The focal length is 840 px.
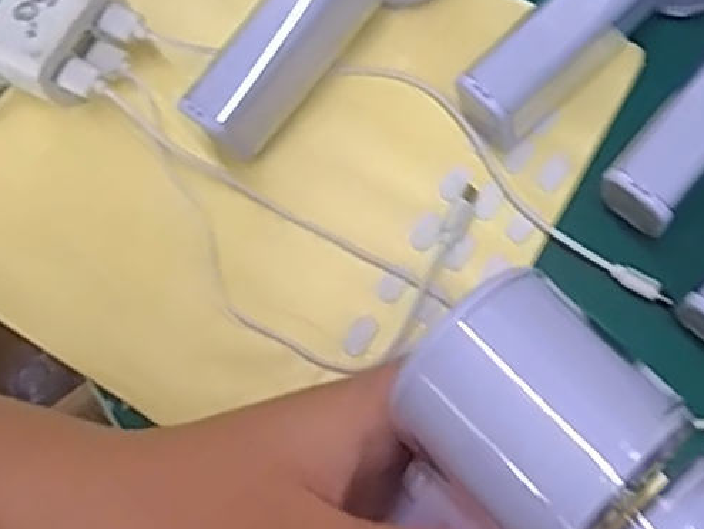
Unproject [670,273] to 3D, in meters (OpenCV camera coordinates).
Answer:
(0.129, 0.003, 0.331)

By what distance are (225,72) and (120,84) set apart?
0.219 ft

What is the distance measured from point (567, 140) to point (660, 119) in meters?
0.046

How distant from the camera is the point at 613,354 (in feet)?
0.670

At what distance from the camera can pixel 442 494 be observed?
9.28 inches

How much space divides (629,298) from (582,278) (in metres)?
0.020

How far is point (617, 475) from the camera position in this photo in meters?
0.186

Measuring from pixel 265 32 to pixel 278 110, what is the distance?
1.42 inches

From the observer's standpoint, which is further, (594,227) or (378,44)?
(378,44)

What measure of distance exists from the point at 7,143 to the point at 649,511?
33.3 centimetres

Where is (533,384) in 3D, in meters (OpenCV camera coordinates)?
(0.043, 0.028, 0.197)

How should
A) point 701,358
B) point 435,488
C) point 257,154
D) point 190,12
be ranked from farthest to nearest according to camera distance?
point 190,12
point 257,154
point 701,358
point 435,488

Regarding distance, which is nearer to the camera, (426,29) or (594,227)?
(594,227)

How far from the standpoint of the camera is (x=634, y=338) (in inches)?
12.94

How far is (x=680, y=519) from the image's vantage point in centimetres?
18.3

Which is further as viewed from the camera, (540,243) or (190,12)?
(190,12)

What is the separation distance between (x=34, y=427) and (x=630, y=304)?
22.1 centimetres

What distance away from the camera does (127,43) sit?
38.9 centimetres

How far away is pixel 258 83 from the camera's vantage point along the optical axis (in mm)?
347

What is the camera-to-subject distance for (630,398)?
0.197 m

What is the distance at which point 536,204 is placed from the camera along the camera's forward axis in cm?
35.1

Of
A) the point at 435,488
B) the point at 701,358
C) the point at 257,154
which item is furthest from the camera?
the point at 257,154

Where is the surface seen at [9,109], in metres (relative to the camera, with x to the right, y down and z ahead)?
(-0.158, -0.073, 0.401)
